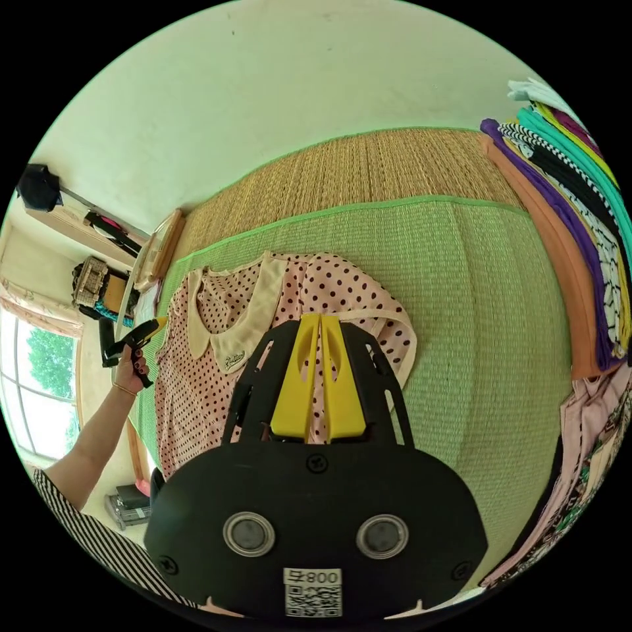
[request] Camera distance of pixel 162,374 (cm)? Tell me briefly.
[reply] Depth: 40.5 cm.
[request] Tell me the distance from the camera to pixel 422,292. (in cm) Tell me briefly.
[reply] About 19.1 cm.
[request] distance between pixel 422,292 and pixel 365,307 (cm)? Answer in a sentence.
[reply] They're about 7.1 cm apart.
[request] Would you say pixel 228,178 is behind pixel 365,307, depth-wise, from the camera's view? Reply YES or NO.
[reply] YES
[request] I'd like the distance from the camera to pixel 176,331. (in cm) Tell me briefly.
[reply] Roughly 40.0 cm.
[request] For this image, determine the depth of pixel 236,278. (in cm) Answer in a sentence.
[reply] It's roughly 32.7 cm from the lens.
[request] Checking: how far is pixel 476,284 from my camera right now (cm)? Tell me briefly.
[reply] Maybe 16.4 cm.
